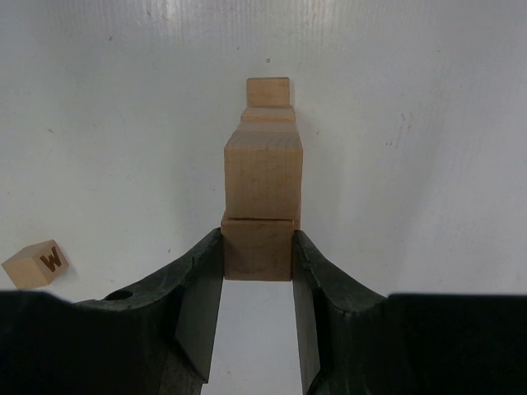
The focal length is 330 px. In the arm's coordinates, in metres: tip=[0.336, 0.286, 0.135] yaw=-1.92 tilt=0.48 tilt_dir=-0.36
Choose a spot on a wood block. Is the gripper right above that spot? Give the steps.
Wood block: at (31, 269)
Where the gripper would land: (258, 236)
Offset right in the image: about -0.197 m
Offset up in the image: about -0.087 m
Image right, in the arm's axes = (cos(yaw), sin(yaw)) = (cos(-1.92), sin(-1.92)) = (-0.342, -0.940)
Image up, in the arm's axes = (-sin(yaw), cos(yaw)) = (0.940, -0.342)
Move = offset right * image right + offset up * image up = -0.197 * (-0.342, -0.940) + (-0.087) * (0.940, -0.342) = (-0.014, 0.215) m
Target = tip + move = (0.336, 0.286) + (-0.014, 0.215) = (0.322, 0.501) m
Length of the move = sqrt((-0.014)^2 + 0.215^2) = 0.215 m
Lined up (within 0.02 m)? 0.215 >= 0.02, so no
